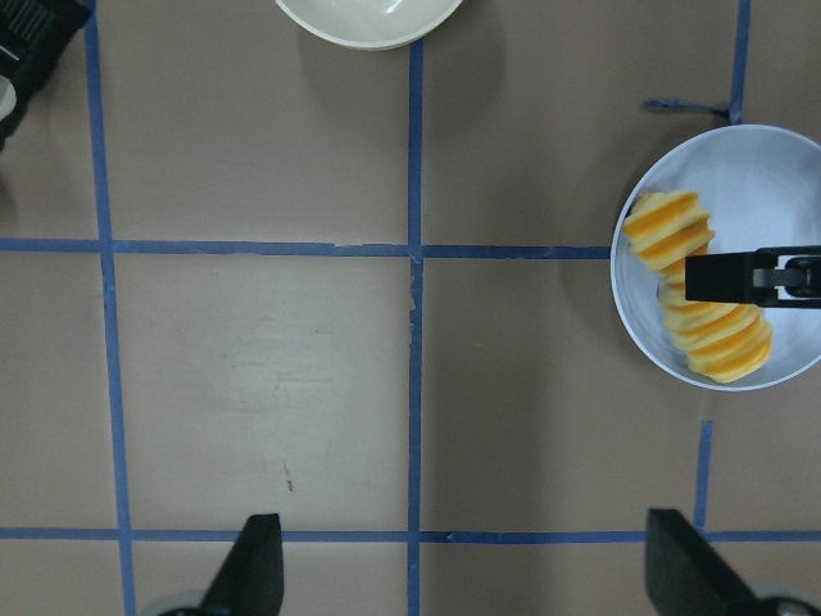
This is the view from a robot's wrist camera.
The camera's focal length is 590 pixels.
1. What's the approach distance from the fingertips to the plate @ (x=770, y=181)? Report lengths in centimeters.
About 31.7 centimeters
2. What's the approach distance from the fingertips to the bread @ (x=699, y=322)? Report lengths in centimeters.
About 28.1 centimeters
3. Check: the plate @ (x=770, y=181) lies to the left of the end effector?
No
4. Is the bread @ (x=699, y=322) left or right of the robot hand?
Right
